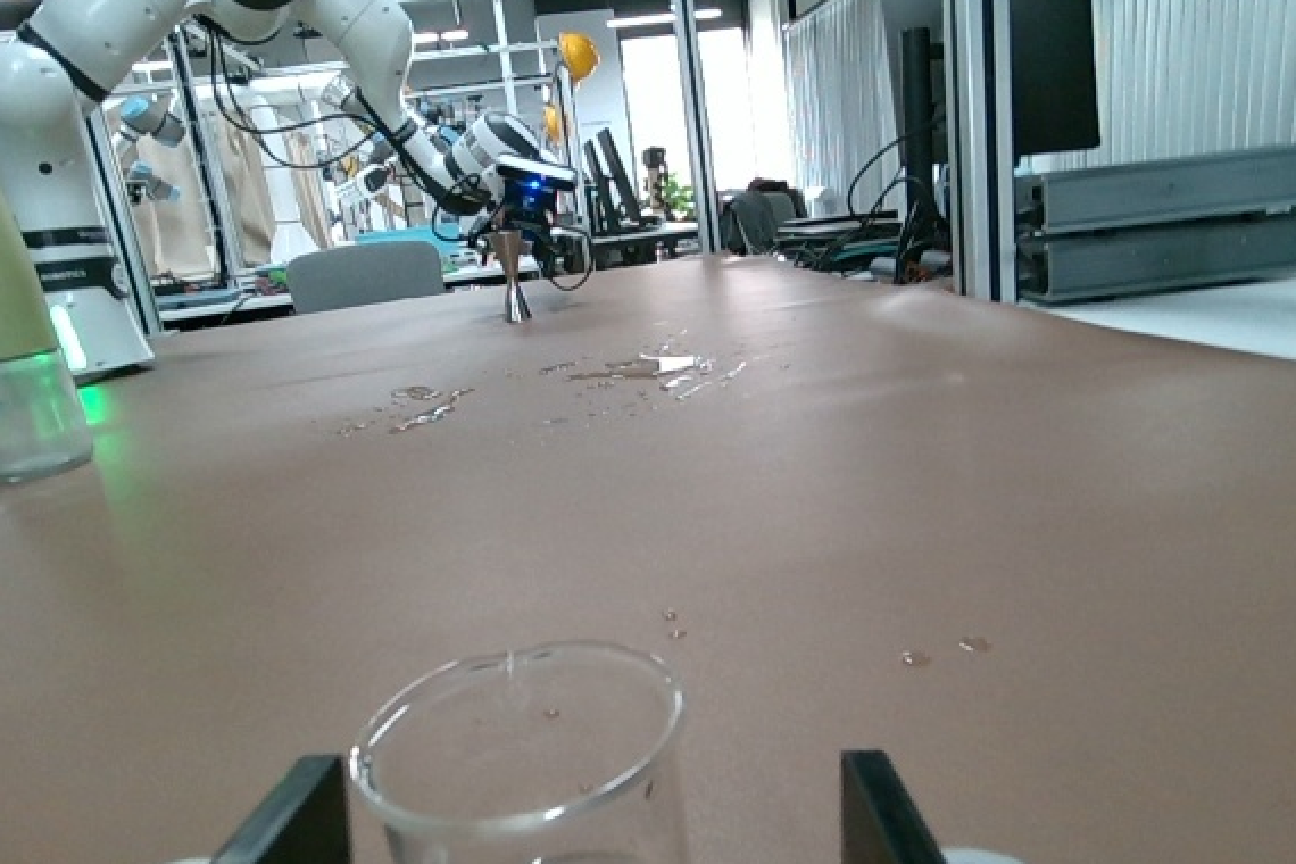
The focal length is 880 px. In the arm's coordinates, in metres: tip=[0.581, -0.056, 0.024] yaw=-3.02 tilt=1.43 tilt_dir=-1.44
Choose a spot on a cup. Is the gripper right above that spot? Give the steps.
Cup: pixel (521, 781)
Going straight down, the gripper lands at: (604, 808)
Offset right in the picture ≈ -0.023 m
Offset up in the picture ≈ 0.035 m
Picture right, in the arm's axes = (cos(yaw), sin(yaw)) = (cos(-3.02), sin(-3.02)) = (-0.993, -0.121)
Picture up, in the arm's axes = (-sin(yaw), cos(yaw)) = (0.121, -0.993)
Move = offset right × picture right + offset up × picture up = -0.023 × (-0.993, -0.121) + 0.035 × (0.121, -0.993) = (0.027, -0.032) m
New position = tip + move = (0.581, -0.056) + (0.027, -0.032) = (0.608, -0.088) m
Length of the move = √(0.027² + (-0.032)²) = 0.042 m
Lined up (within 0.02 m)? 0.042 ≥ 0.02, so no
